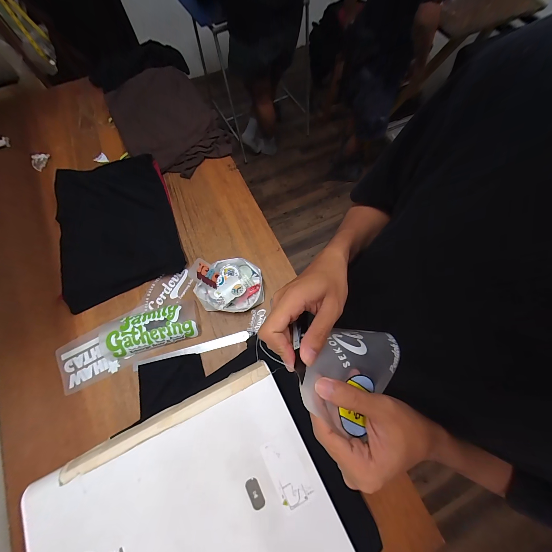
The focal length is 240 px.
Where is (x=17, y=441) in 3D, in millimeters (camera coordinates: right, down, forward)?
(-671, 430, 618)

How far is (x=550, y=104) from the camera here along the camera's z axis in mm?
242

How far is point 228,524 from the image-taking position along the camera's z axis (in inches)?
16.77

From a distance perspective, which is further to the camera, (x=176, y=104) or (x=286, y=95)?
(x=286, y=95)

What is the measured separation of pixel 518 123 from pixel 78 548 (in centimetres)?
89.4

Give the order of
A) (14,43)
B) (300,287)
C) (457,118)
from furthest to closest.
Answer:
1. (14,43)
2. (457,118)
3. (300,287)

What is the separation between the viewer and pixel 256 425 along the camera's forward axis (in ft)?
1.591

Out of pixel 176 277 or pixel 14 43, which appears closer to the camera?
pixel 176 277

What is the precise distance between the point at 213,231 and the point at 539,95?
2.466 feet

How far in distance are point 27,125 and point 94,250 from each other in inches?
28.82

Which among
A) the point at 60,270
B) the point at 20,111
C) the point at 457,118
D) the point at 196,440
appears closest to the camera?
the point at 457,118

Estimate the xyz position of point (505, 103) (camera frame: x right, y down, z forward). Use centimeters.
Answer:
(23.4, -17.6, 24.3)

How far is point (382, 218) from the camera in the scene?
14.24 inches

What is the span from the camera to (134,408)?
636 mm

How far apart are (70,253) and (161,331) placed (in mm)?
421

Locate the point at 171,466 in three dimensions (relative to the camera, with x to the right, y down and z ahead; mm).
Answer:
(-198, 359, 448)

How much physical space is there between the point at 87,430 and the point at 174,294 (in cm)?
40.5

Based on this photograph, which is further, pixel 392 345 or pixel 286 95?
pixel 286 95

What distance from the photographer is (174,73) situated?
3.257 feet

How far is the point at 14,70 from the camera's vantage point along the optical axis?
3.080ft

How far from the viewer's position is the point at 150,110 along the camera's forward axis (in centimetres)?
92.3

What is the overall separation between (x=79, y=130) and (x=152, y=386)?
1.063 metres

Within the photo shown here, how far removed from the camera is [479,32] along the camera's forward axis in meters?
1.382
